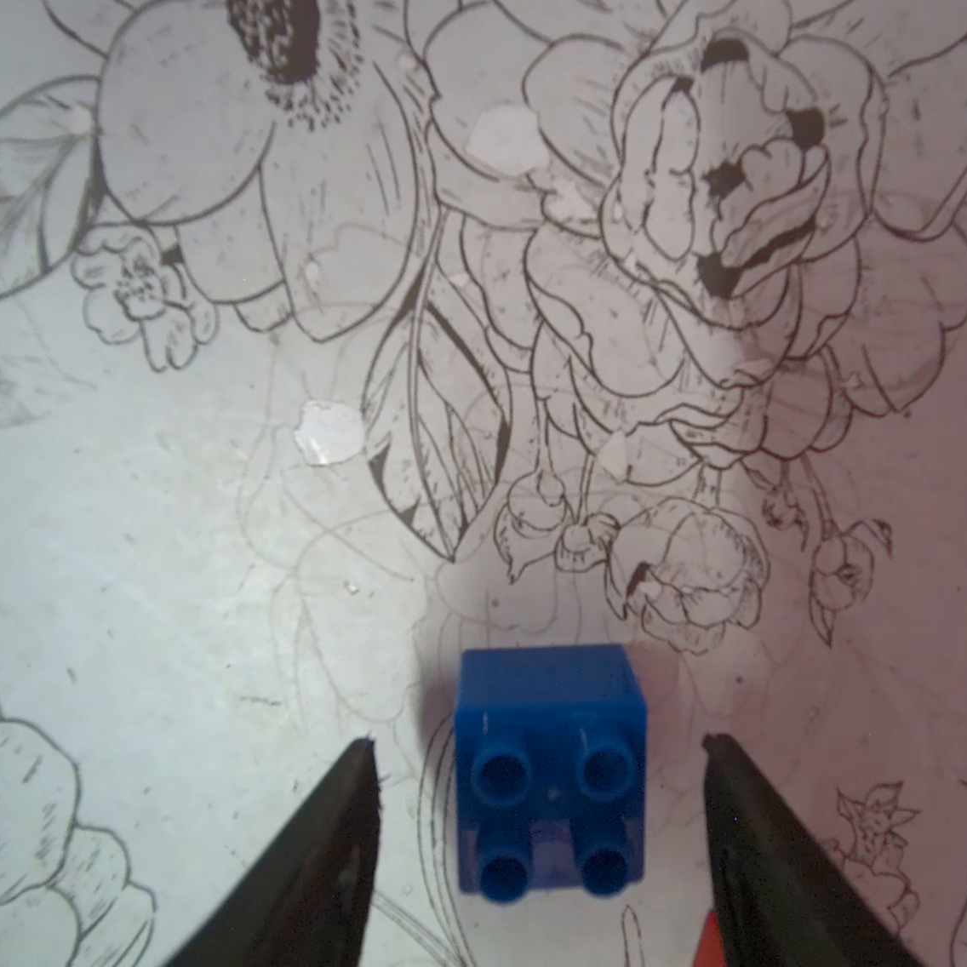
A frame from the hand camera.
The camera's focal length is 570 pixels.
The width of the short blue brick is 3 cm.
